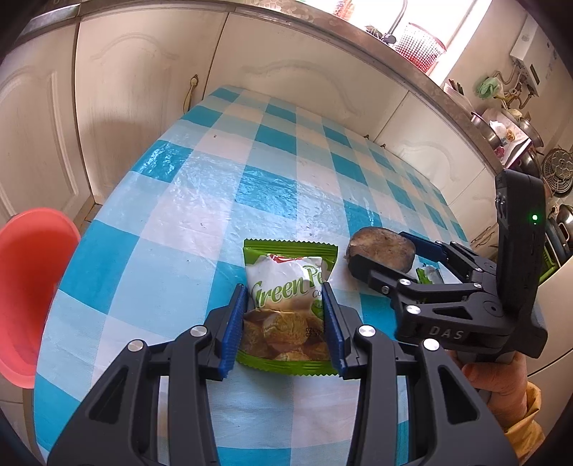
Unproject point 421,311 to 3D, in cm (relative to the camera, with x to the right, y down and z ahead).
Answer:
(7.0, 3.9, 9.0)

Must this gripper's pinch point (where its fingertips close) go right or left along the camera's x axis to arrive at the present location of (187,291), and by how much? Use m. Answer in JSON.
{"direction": "left", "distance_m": 0.056}

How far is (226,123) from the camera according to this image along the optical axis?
25.3 centimetres

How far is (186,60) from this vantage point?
1.011ft

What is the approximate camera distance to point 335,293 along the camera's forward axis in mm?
157

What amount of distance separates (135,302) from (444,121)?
0.643m

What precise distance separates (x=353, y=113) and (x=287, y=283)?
44.5 centimetres

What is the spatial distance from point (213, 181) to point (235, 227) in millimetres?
52

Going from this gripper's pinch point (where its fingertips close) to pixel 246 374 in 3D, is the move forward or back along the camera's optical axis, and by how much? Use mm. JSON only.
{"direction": "back", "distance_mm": 30}

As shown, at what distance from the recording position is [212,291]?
0.407ft

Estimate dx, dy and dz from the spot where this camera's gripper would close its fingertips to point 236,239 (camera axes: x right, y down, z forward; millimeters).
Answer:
(-33, -31, 22)

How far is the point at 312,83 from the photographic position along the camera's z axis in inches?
14.33

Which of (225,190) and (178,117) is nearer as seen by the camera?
(225,190)

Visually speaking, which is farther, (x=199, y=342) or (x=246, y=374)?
(x=246, y=374)

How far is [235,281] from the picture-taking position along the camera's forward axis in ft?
0.439

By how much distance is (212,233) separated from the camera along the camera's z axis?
14.8cm

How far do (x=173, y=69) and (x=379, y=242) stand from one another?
493 mm

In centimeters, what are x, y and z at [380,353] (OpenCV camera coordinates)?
(3.4, 4.1, 6.2)

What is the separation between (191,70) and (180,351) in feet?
1.595

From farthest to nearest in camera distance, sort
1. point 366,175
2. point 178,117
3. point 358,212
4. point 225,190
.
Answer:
1. point 178,117
2. point 366,175
3. point 358,212
4. point 225,190

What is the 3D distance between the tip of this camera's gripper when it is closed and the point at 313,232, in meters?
0.072

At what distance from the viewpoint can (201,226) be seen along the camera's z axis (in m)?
0.148

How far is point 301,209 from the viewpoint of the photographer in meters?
0.201

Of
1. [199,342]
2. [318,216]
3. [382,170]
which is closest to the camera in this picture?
[199,342]

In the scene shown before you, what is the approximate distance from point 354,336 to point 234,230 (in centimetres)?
11.2

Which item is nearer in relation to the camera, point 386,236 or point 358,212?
point 386,236

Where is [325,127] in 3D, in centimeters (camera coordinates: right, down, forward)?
(8.1, -20.5, 38.0)
